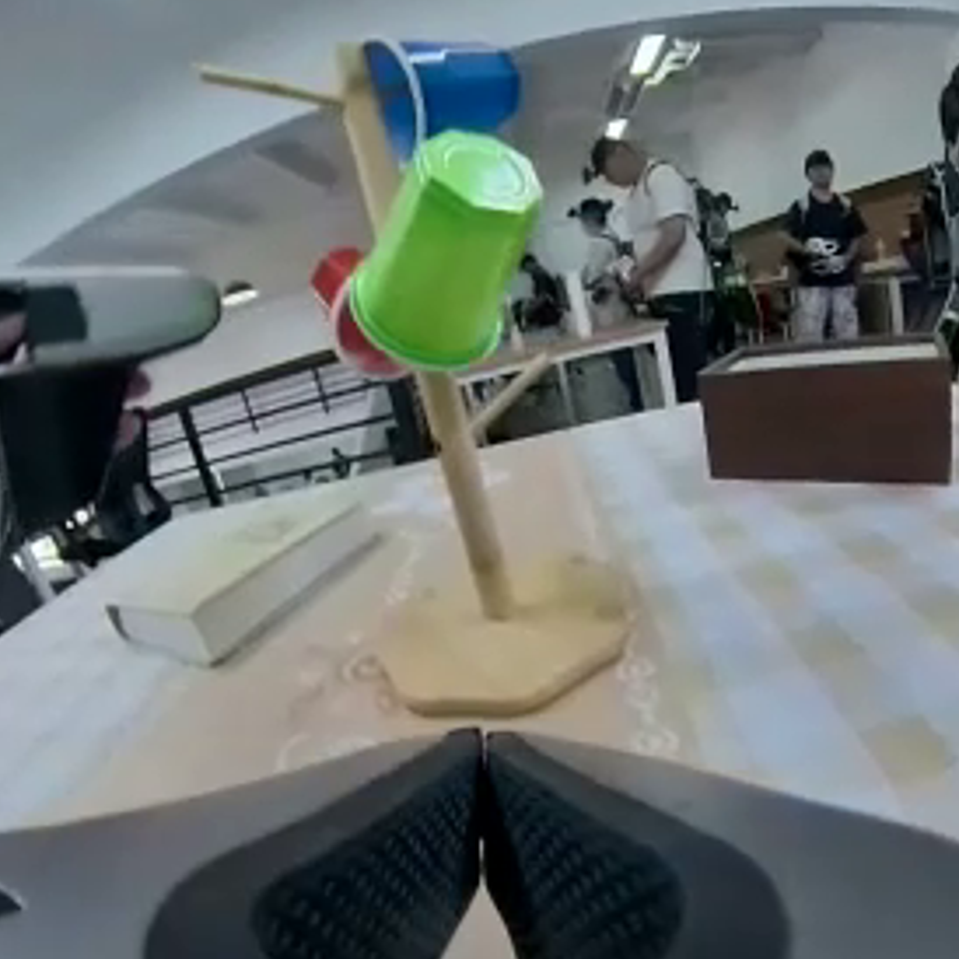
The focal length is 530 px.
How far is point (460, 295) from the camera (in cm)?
20.3
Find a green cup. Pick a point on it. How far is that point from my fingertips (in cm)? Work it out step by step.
Where the fingertips would meet: pixel (447, 722), depth ≈ 10.7 cm
Green cup: pixel (425, 295), depth ≈ 20.3 cm
Forward = object depth − fingertip depth = 20.3 − 10.7 = 9.6 cm
Right of the fingertips ≈ -1.5 cm
Down from the fingertips ≈ -12.4 cm
Distance = √(forward² + right² + down²) = √(9.6² + (-1.5)² + (-12.4)²) = 15.8 cm
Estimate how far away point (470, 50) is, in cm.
24.6
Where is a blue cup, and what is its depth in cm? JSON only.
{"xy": [435, 85], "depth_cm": 23.5}
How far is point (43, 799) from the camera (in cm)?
23.6
